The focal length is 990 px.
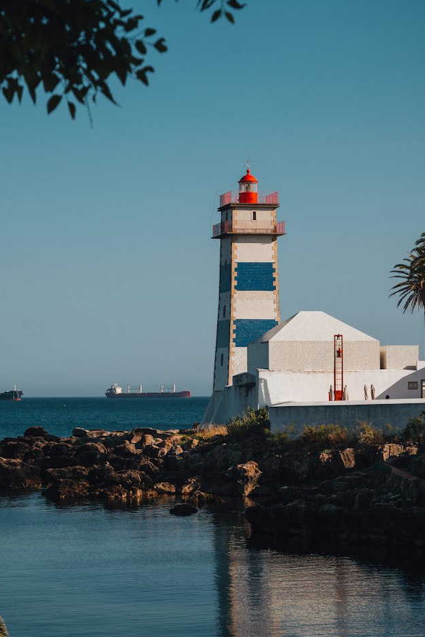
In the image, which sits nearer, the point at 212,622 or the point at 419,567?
the point at 212,622

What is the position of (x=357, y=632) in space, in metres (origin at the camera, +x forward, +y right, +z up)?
(19.85, 2.93, -6.33)

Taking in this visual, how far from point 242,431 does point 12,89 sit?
44409mm

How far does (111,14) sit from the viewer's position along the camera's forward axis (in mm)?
5632

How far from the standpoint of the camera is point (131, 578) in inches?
1044

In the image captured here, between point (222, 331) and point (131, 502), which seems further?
point (222, 331)

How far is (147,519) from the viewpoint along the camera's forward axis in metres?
38.5

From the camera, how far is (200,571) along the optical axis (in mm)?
27199

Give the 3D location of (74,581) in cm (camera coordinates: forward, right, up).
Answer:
(2616, -369, -704)

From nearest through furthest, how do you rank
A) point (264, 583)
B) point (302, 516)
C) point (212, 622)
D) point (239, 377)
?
point (212, 622) < point (264, 583) < point (302, 516) < point (239, 377)

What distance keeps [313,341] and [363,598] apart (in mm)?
28591

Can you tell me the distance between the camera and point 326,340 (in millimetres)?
51860

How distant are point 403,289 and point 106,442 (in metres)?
23.9

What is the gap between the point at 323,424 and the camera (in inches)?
1771

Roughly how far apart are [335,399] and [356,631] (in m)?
30.2

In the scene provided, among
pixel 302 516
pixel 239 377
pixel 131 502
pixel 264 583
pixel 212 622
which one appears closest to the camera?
pixel 212 622

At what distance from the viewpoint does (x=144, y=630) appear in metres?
20.1

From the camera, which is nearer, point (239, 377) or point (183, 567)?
point (183, 567)

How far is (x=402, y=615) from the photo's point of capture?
2143 cm

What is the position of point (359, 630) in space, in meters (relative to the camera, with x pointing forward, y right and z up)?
(20.03, 3.00, -6.35)

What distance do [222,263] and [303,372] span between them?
37.0 ft

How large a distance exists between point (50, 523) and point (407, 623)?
20.0 metres

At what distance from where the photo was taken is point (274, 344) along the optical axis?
51035mm
